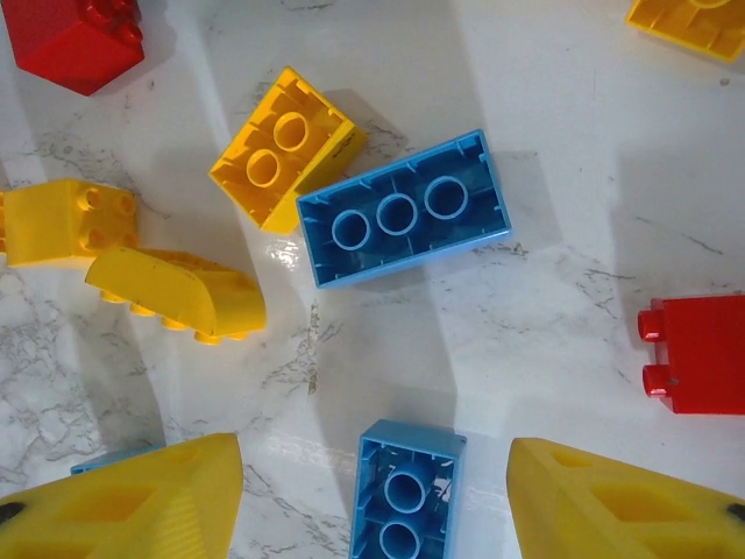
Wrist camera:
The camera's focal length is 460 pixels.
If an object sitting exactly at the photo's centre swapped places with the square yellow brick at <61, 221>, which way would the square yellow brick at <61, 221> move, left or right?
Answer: right
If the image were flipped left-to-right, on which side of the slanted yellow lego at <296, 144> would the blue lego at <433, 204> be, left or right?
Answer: left
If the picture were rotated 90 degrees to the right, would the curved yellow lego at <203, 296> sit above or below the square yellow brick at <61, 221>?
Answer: below
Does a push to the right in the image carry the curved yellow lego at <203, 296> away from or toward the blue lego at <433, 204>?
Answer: toward
